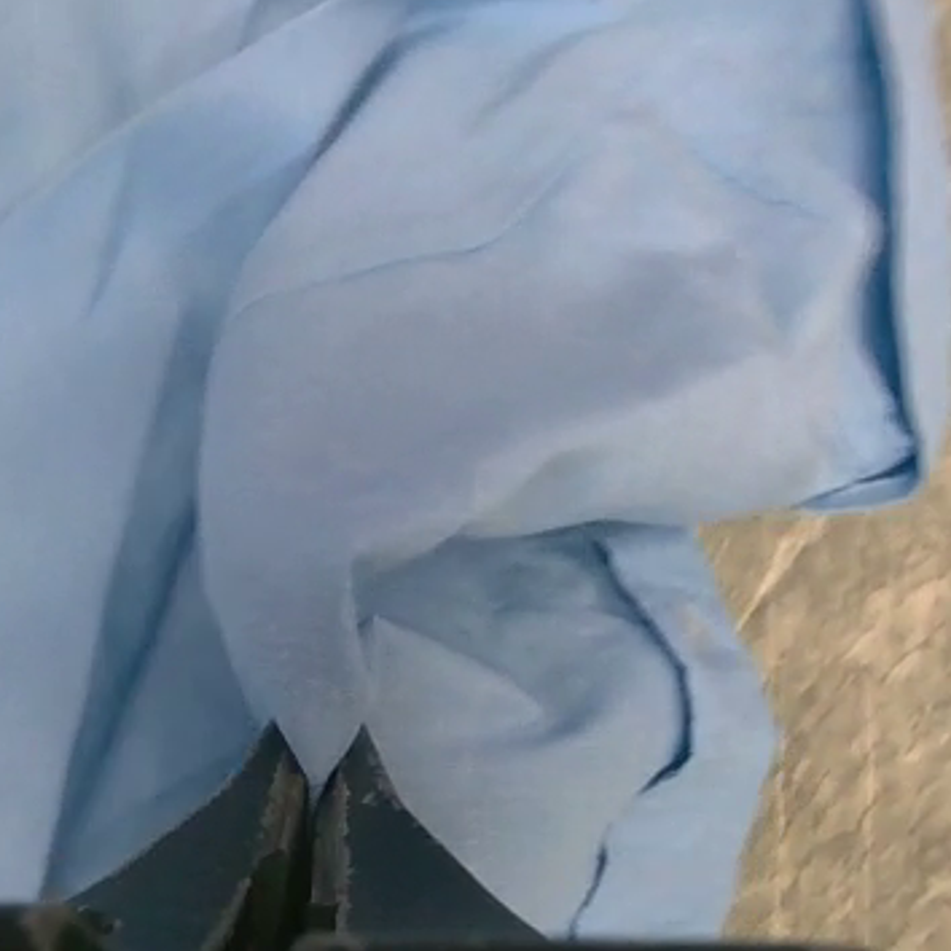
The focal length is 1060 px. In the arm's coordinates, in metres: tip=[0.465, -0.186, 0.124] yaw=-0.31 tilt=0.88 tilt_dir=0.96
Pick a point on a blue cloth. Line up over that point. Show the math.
Blue cloth: at (63, 372)
Going straight down, the gripper lands at: (210, 666)
Offset right in the picture ≈ -0.031 m
Offset up in the picture ≈ 0.064 m
Picture right, in the arm's axes = (cos(yaw), sin(yaw)) = (cos(-0.31), sin(-0.31)) = (0.952, -0.305)
Picture up, in the arm's axes = (-sin(yaw), cos(yaw)) = (0.305, 0.952)
Move = offset right × picture right + offset up × picture up = -0.031 × (0.952, -0.305) + 0.064 × (0.305, 0.952) = (-0.010, 0.070) m
Target = tip + move = (0.465, -0.186) + (-0.010, 0.070) = (0.455, -0.116) m
Length of the move = √((-0.010)² + 0.070²) = 0.071 m
Already lined up (within 0.02 m)? 0.071 ≥ 0.02, so no
